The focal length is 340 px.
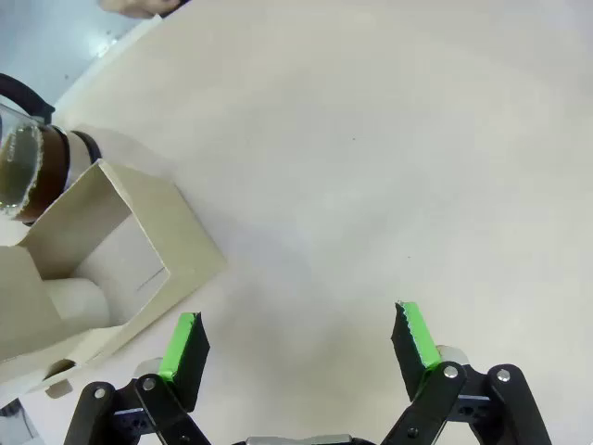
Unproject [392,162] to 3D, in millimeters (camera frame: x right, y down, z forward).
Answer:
(70, -47, 237)

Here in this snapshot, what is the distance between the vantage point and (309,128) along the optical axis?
0.815ft

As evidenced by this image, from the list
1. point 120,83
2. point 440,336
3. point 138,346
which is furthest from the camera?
point 120,83

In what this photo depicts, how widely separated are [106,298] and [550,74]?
45.2 centimetres

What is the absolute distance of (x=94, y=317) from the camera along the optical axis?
0.239 meters

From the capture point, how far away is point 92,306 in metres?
0.243

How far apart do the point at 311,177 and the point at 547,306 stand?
0.708 ft

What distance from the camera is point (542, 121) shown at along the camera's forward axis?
22.0cm

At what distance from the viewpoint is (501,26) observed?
0.230 metres

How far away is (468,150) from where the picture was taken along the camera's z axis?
22.9 cm

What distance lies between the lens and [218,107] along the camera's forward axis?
0.261 m

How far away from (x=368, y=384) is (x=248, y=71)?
10.44 inches

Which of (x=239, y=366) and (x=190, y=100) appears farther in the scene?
(x=190, y=100)

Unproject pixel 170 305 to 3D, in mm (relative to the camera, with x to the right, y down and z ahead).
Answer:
(-92, 57, 230)

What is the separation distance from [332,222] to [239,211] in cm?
7.0

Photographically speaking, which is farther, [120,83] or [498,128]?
[120,83]

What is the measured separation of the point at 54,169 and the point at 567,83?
44.7 centimetres

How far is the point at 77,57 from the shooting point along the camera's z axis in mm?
1379

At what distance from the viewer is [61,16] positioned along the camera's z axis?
4.751ft

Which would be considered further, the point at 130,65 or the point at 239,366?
the point at 130,65

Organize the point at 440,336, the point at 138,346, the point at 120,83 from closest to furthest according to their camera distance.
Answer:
the point at 440,336 < the point at 138,346 < the point at 120,83

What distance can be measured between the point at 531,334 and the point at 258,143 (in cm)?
26.5

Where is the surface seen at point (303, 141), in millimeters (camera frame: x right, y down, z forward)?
(5, -65, 248)
